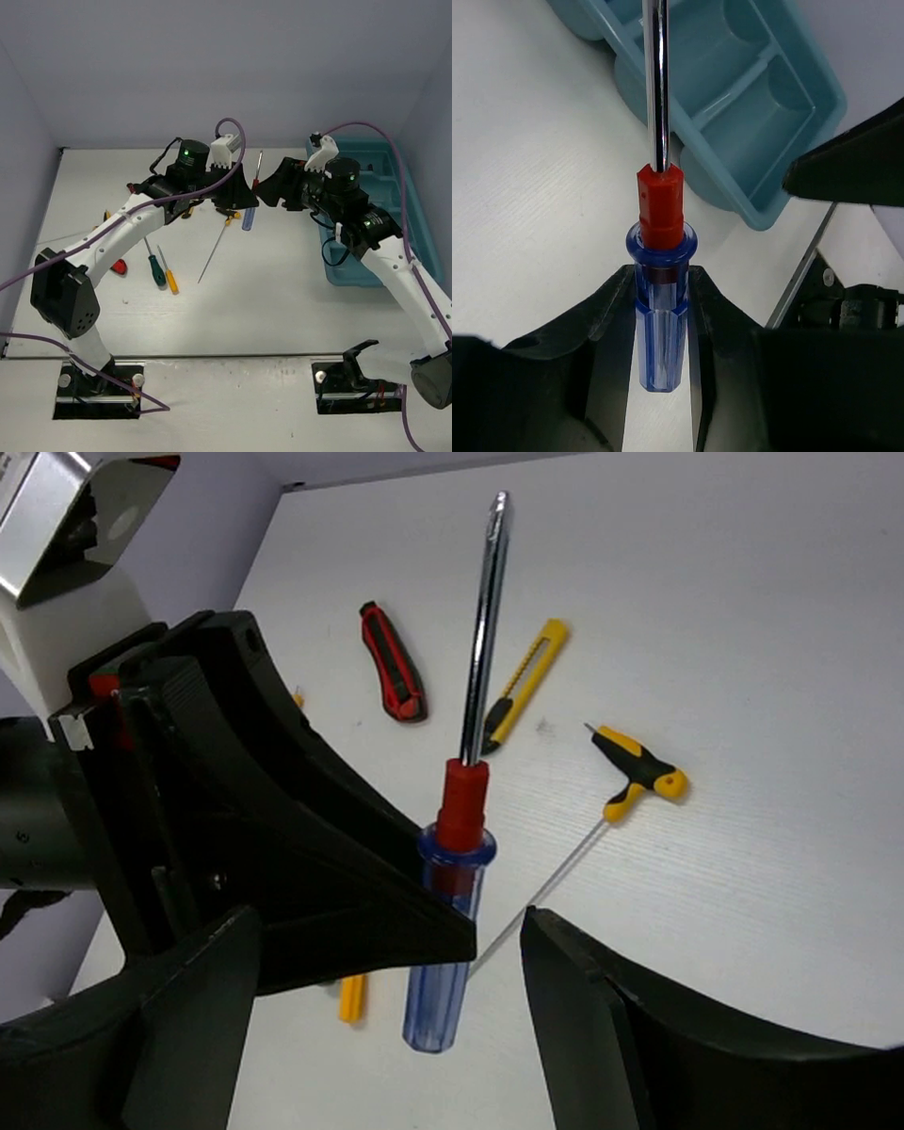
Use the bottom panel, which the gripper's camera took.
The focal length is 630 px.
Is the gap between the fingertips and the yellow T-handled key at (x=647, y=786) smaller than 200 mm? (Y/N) N
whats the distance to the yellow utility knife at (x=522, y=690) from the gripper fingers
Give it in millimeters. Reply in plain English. I'd put it at 397 mm.
